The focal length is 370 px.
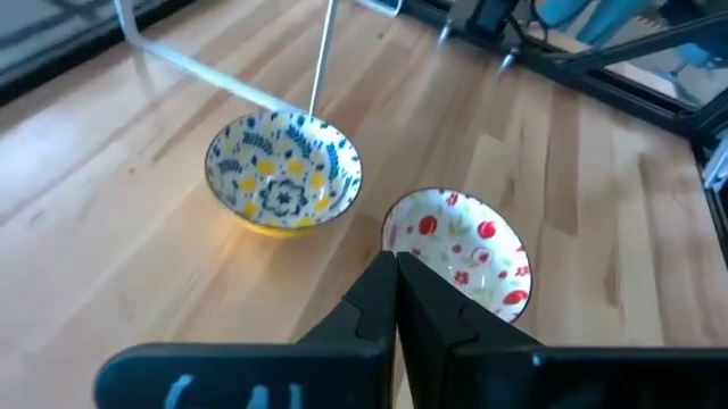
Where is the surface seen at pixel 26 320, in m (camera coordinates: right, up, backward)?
(-0.218, -0.072, -0.234)

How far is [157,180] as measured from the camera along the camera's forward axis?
31.6 cm

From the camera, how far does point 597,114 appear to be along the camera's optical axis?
555 mm

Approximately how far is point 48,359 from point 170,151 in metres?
0.183

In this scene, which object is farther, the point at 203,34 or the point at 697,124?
the point at 697,124

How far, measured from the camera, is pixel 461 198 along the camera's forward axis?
0.315 metres

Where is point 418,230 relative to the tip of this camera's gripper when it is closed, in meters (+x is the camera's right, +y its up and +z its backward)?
(0.035, 0.000, -0.213)

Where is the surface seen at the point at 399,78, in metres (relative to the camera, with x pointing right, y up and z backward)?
(0.044, 0.171, -0.488)

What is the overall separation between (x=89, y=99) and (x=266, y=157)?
0.186 m

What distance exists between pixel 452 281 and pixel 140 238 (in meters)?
0.254

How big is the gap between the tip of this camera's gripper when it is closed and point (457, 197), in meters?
0.218

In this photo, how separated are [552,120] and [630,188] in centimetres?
13.3

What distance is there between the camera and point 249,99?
15.70 inches

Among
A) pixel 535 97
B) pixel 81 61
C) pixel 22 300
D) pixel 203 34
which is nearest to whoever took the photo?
pixel 22 300

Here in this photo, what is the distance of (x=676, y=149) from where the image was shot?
548 millimetres

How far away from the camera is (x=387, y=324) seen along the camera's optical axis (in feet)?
0.209

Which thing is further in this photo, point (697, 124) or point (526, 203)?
point (697, 124)

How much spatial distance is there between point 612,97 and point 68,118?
70.3 cm

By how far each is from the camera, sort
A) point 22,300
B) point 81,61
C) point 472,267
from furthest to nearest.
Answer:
point 81,61, point 472,267, point 22,300

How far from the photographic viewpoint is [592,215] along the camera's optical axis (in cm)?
41.9

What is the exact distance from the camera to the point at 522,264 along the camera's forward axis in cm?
29.1

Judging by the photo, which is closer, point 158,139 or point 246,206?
point 246,206

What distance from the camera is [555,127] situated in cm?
50.7

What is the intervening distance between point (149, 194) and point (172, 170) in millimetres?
30

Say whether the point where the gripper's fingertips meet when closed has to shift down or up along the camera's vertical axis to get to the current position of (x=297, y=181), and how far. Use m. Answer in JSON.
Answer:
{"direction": "up", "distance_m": 0.043}

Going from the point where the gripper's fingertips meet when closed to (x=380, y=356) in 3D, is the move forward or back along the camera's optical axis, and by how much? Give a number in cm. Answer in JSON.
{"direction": "back", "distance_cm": 7.5}

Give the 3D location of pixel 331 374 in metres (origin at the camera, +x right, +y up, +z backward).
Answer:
(-0.003, -0.016, -0.035)
